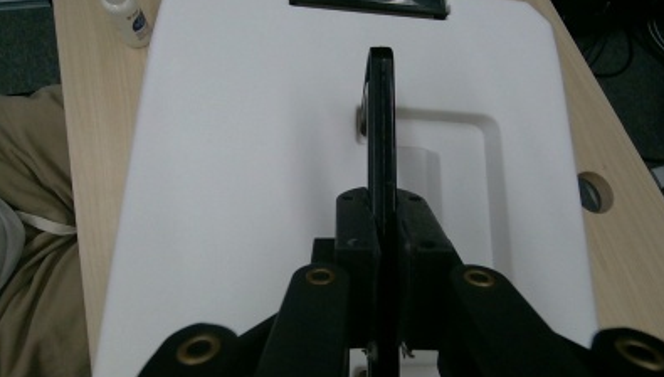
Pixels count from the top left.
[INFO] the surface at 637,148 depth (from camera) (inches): 52.6
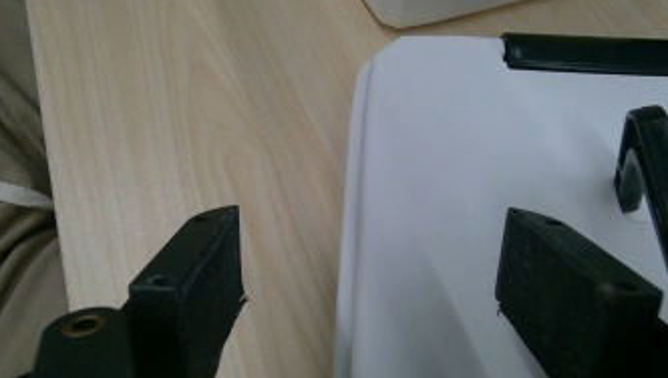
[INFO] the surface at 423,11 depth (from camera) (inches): 7.9
